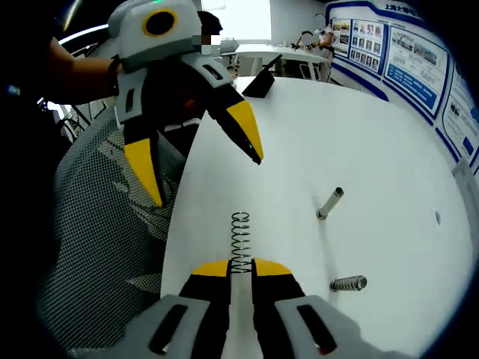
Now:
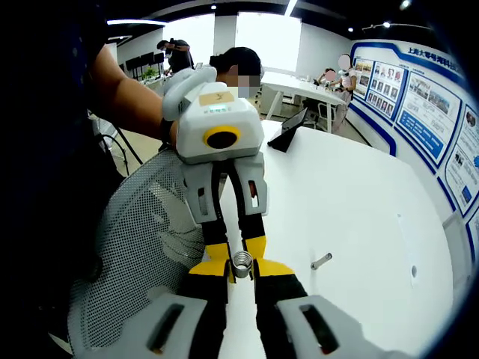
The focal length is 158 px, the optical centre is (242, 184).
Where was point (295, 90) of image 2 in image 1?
[272, 55]
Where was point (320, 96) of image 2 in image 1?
[300, 56]
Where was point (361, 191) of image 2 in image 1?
[360, 129]
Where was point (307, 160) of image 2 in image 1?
[290, 104]
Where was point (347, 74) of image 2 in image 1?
[323, 32]
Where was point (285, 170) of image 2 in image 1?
[266, 115]
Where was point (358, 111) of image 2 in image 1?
[343, 69]
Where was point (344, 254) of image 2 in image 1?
[357, 197]
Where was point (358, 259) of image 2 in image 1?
[374, 201]
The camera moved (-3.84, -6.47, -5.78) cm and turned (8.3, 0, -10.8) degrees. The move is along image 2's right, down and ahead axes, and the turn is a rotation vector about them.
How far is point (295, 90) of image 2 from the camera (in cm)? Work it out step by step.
Same point in image 1: (272, 55)
Lens distortion: too large to triangulate
Depth by eye ≈ 169.0 cm
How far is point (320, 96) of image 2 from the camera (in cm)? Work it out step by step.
Same point in image 1: (300, 56)
Lens distortion: too large to triangulate
Depth by eye ≈ 162.8 cm
